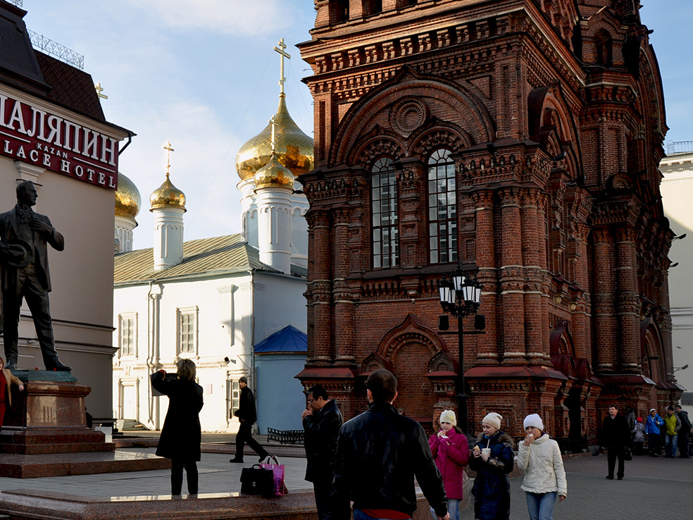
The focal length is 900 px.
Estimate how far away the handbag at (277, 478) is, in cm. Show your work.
Edge pixels: (266, 456), (286, 493)
Real size ~ 39.5 cm
Apparent size = sqrt((286 - 266)**2 + (493 - 456)**2) = 42 px
Depth = focal length * real size / apparent size = 900 * 39.5 / 42 = 846.4 cm
